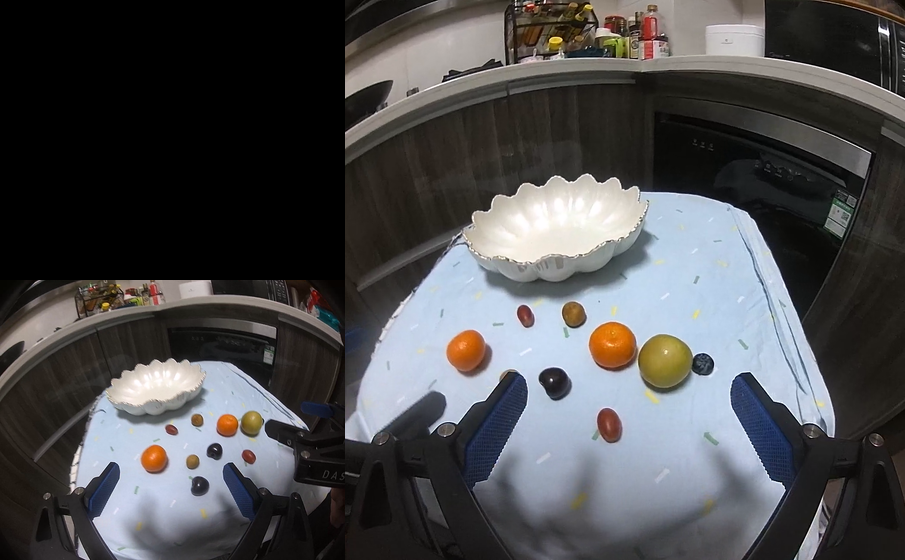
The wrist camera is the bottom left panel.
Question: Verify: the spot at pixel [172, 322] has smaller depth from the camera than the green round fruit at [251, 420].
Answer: Nope.

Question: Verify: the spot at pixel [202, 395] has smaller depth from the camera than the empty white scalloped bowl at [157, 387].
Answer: Yep.

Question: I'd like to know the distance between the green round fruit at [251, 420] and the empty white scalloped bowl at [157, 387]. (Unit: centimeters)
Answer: About 31.2 centimeters.

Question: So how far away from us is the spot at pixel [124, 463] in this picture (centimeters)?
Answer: About 23.9 centimeters.

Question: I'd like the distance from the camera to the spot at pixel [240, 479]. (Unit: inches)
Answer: About 3.1 inches.

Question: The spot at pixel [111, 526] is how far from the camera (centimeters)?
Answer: About 15.1 centimeters.

